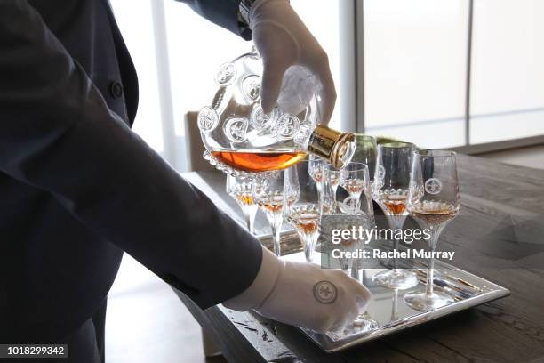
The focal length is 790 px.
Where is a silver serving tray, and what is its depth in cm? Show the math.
Position in the image: (395, 303)
Edge pixels: (265, 245), (508, 293)
Size in pixels = sqrt((508 - 265)**2 + (293 - 245)**2) = 248 px
Physical size ~ 29.3 cm
Distance = focal length * physical size / size in pixels = 790 * 29.3 / 248 = 93.3 cm
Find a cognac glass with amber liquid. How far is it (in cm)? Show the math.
Position in the image: (433, 213)
Edge pixels: (426, 310), (435, 150)
Size in pixels = sqrt((435 - 426)**2 + (310 - 150)**2) = 160 px
Physical size ~ 19.4 cm
Distance = focal length * physical size / size in pixels = 790 * 19.4 / 160 = 95.8 cm
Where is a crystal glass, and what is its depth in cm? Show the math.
Position in the image: (356, 220)
Edge pixels: (352, 163), (359, 332)
Size in pixels = sqrt((359 - 352)**2 + (332 - 163)**2) = 169 px
Physical size ~ 21.0 cm
Distance = focal length * physical size / size in pixels = 790 * 21.0 / 169 = 98.2 cm
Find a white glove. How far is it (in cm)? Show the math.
Position in the image: (303, 294)
Edge pixels: (225, 302), (367, 303)
Size in pixels = sqrt((367 - 225)**2 + (303 - 302)**2) = 142 px
Physical size ~ 15.2 cm
Distance = focal length * physical size / size in pixels = 790 * 15.2 / 142 = 84.6 cm
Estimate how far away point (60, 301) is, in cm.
90.7
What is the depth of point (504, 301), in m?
0.935
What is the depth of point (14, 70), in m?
0.712
